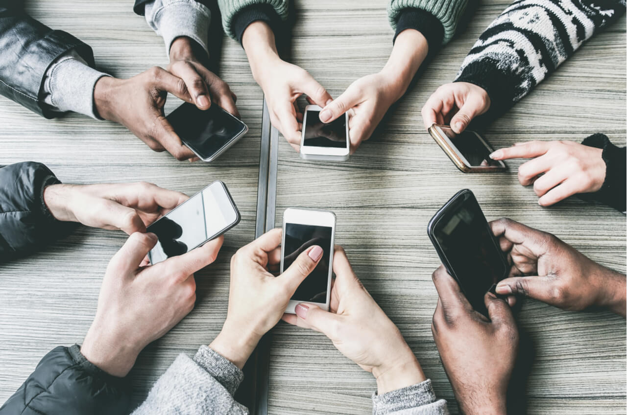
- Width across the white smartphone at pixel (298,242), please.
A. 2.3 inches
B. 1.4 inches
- A. 2.3 inches
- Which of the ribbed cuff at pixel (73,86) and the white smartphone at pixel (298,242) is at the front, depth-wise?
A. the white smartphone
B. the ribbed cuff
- A. the white smartphone
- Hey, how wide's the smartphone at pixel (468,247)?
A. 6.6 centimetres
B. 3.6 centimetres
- A. 6.6 centimetres
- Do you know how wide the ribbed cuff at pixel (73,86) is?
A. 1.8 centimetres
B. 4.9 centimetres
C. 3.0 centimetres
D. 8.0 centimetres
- D. 8.0 centimetres
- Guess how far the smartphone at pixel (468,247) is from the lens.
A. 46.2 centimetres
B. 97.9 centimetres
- A. 46.2 centimetres
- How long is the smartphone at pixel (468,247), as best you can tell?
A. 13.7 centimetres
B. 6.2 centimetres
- A. 13.7 centimetres
